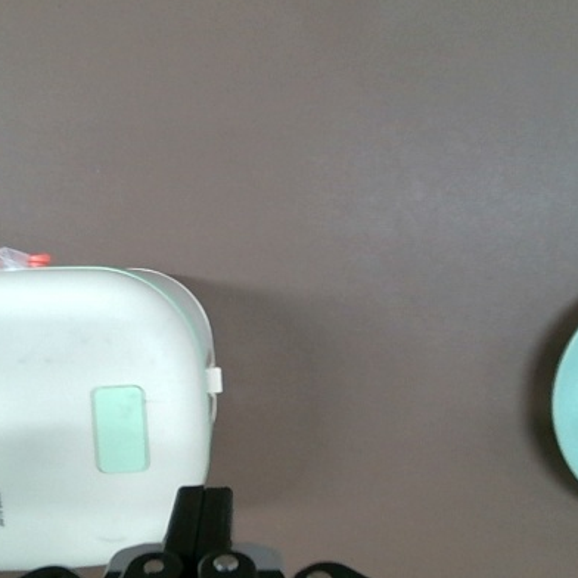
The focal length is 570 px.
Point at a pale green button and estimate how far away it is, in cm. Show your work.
Position in the image: (118, 416)
Endpoints: (117, 387), (123, 472)
Size in the image = sqrt((123 - 117)^2 + (472 - 387)^2) = 85 px
Physical size: about 4.5 cm
Distance from the camera = focal length * physical size / size in the image = 570 * 4.5 / 85 = 30.2 cm
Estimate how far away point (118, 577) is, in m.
0.105
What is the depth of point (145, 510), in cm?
29.2
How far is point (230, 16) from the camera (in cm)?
44.3
